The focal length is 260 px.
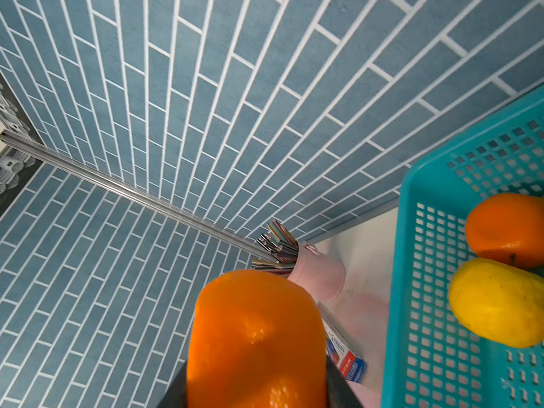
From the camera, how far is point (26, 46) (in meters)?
0.46

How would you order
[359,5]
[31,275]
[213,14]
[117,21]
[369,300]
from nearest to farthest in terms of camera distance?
[359,5]
[213,14]
[117,21]
[369,300]
[31,275]

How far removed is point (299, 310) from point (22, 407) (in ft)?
2.98

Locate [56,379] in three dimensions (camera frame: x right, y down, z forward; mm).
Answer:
(-564, 429, 620)

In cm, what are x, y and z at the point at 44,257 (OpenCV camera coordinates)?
(-65.5, 14.5, 69.8)

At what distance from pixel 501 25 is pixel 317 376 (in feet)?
1.22

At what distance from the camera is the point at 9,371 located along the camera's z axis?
585mm

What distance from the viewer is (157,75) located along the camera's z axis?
448 mm

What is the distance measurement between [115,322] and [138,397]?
206mm

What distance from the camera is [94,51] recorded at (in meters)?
0.44

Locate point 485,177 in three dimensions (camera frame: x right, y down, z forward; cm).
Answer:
(24.5, -2.7, 32.1)

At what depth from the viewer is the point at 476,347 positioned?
28.8 cm

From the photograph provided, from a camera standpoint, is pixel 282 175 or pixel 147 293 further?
pixel 147 293

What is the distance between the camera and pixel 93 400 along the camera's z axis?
2.089 feet

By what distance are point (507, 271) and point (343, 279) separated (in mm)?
327

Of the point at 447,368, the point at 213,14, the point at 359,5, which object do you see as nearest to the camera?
the point at 447,368

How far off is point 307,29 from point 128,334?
0.83 m

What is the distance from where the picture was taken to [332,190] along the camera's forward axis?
586 millimetres

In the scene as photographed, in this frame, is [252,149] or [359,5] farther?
[252,149]

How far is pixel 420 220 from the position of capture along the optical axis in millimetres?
352

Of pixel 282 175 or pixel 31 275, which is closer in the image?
pixel 282 175

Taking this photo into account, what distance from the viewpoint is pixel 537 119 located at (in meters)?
0.26

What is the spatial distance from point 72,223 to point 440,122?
0.94m
